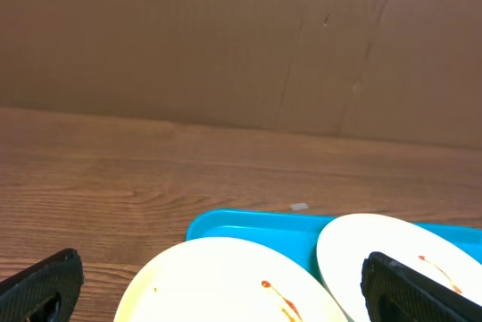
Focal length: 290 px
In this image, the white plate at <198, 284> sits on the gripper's left.
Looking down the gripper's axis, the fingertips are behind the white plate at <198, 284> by 11.9 cm.
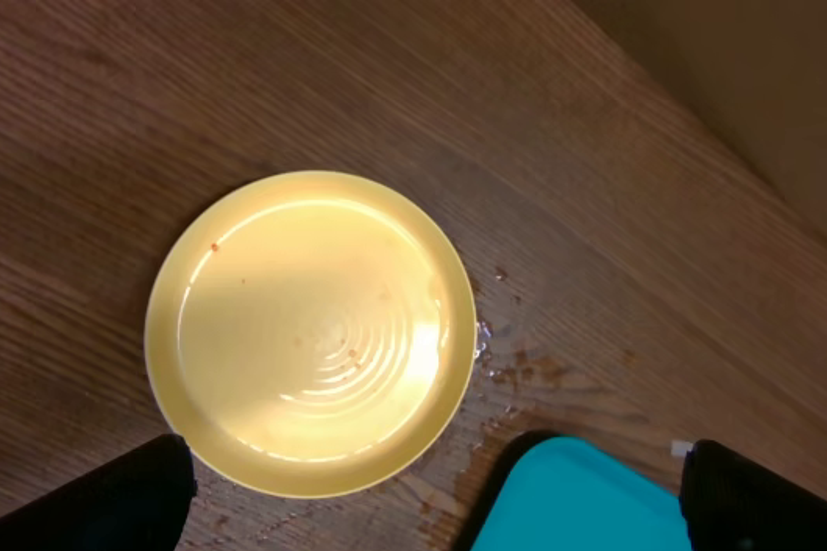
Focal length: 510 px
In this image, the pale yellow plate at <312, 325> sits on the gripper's left.
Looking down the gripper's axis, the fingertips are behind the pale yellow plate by 19.4 cm.
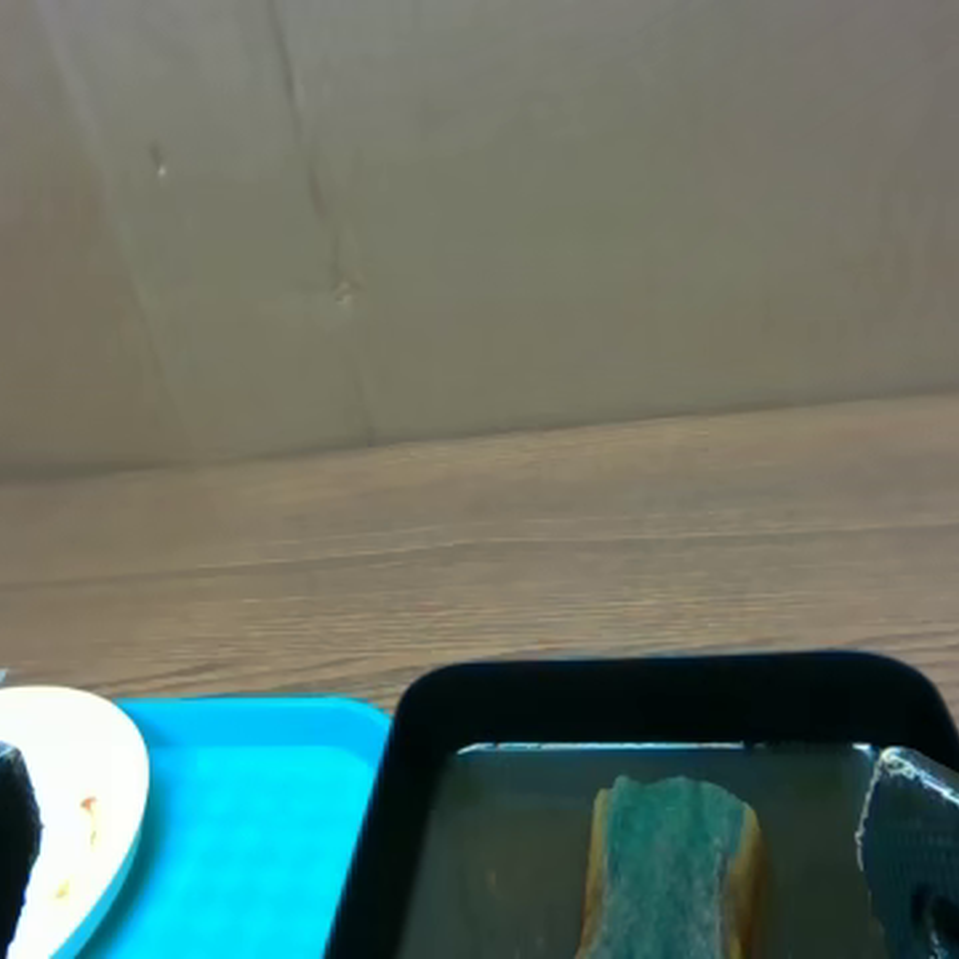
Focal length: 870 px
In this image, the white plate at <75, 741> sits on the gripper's left.
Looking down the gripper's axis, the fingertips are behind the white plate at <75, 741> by 21.7 cm.
